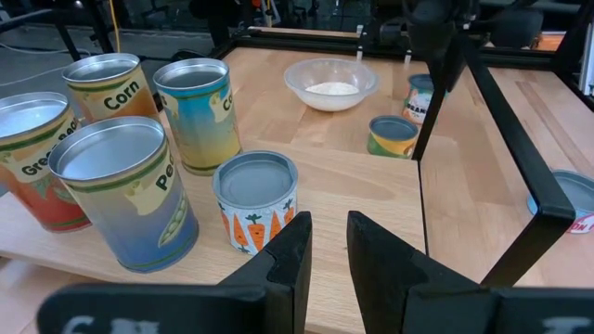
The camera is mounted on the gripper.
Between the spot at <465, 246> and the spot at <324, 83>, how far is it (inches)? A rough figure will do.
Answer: About 14in, straight-line.
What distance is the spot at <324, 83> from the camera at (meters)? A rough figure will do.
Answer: I'd estimate 0.55m.
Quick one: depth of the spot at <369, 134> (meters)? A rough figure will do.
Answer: The spot at <369, 134> sits about 0.41m away.
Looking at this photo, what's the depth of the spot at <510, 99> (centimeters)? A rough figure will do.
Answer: That's 53cm.
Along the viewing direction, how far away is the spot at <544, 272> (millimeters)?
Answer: The spot at <544, 272> sits about 274mm away.
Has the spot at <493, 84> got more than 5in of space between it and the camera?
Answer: Yes
